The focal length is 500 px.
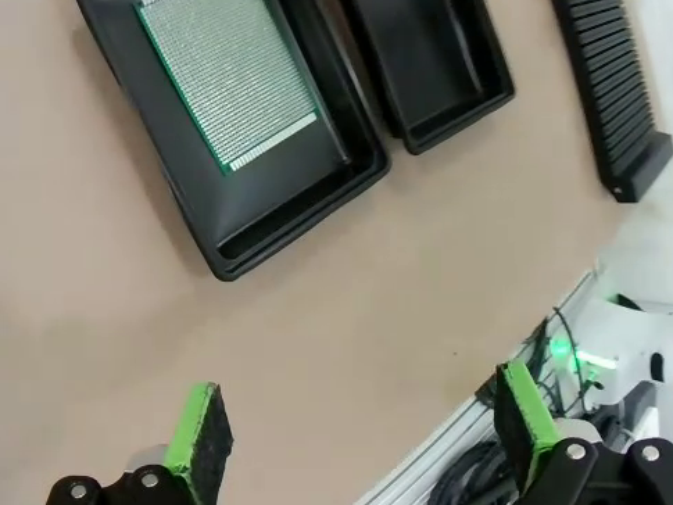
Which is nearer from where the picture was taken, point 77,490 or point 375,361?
point 77,490

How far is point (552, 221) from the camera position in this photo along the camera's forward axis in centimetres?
48.4

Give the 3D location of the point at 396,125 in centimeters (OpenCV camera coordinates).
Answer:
(4.0, -8.7, 33.4)

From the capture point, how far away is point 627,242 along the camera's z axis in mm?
1759

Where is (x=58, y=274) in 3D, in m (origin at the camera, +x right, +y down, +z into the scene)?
(-0.149, 0.013, 0.240)

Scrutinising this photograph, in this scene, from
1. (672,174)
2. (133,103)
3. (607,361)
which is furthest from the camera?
(672,174)

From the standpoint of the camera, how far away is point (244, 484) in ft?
1.016

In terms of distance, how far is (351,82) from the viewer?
30.0 centimetres

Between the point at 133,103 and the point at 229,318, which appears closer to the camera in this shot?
the point at 133,103

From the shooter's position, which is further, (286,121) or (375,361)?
(375,361)

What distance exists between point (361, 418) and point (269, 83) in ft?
0.799

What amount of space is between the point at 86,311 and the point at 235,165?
121 mm

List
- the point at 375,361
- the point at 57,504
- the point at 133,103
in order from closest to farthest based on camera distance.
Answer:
the point at 57,504, the point at 133,103, the point at 375,361

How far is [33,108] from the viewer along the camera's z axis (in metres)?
0.224

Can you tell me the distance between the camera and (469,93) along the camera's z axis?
397 millimetres

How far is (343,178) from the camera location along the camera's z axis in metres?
0.321

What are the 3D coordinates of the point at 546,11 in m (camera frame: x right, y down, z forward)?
(0.225, -0.262, 0.469)

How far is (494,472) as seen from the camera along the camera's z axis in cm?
65.5

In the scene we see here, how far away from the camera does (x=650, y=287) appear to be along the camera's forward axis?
174.1 cm

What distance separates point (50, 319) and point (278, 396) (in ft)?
0.500

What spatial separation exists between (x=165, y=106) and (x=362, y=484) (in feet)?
1.002

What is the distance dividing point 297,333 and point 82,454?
6.21 inches

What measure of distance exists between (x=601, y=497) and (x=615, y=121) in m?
0.554
